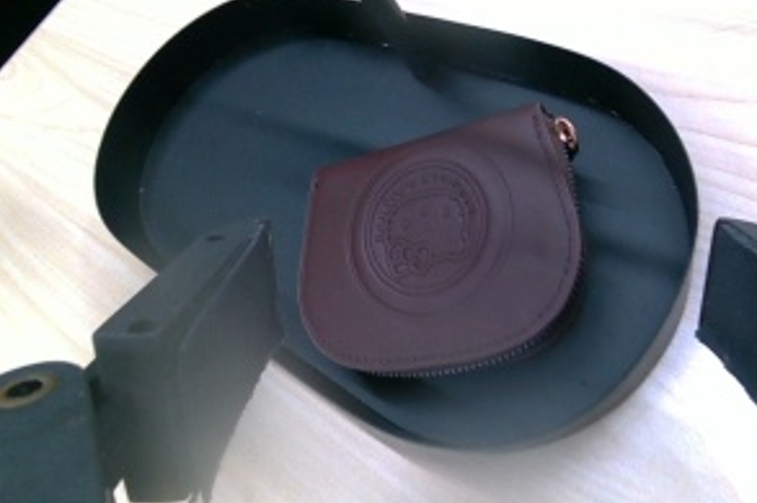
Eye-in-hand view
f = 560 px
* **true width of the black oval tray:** 0.164 metres
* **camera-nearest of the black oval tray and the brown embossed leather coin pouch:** the brown embossed leather coin pouch
